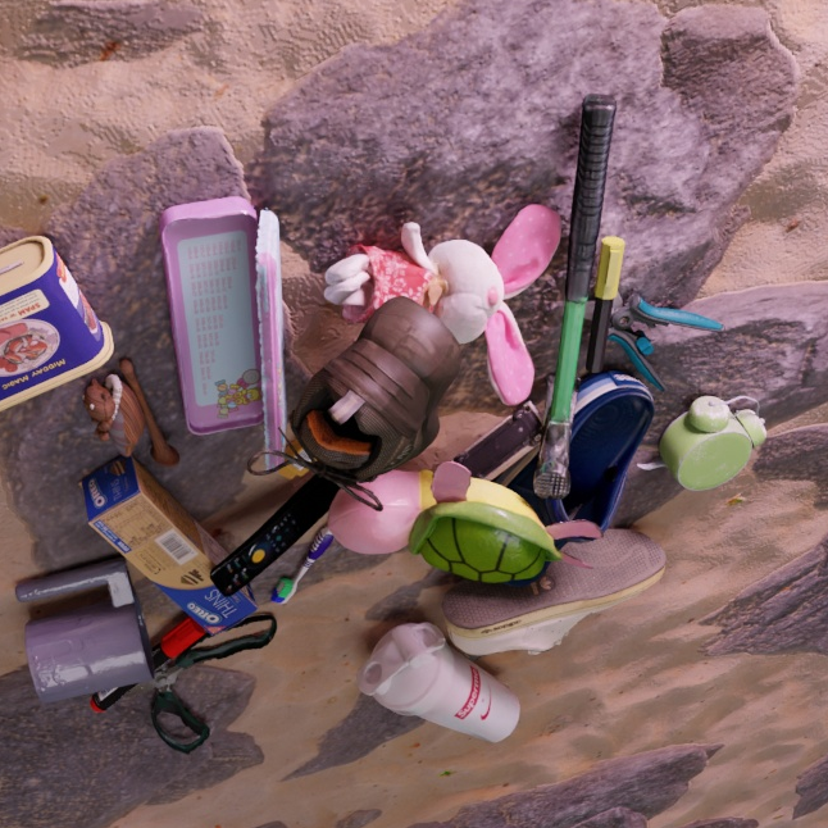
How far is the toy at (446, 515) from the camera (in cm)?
103.5
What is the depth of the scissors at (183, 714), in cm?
122.6
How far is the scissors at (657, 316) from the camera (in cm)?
103.7
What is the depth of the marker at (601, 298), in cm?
99.9
